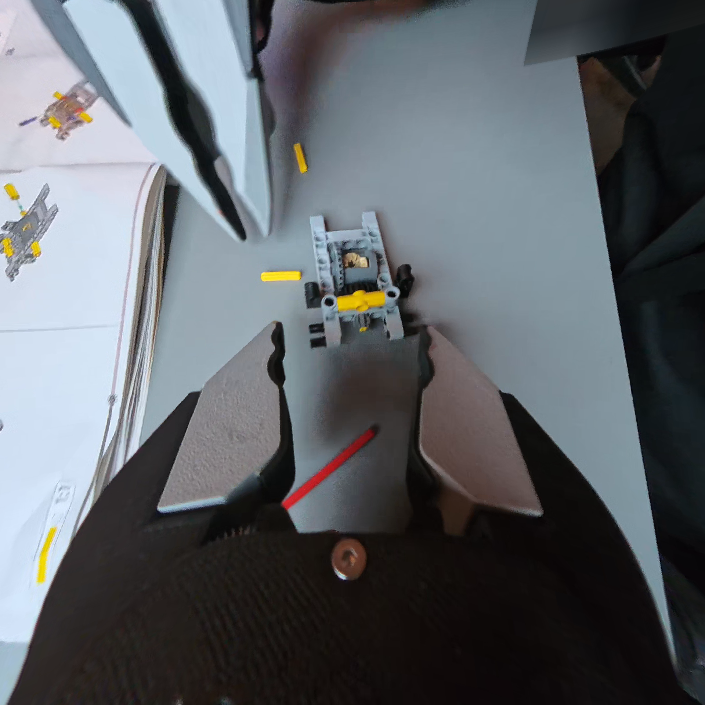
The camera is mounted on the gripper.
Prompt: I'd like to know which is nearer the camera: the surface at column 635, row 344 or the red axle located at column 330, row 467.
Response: red axle located at column 330, row 467

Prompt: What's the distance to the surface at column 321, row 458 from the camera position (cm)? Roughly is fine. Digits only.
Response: 15

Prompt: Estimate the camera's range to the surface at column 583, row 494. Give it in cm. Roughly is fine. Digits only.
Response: 6

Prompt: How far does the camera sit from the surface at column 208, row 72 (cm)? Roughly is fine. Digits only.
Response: 12

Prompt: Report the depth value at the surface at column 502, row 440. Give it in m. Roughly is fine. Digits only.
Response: 0.08

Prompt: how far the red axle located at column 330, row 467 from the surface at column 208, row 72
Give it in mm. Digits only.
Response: 178

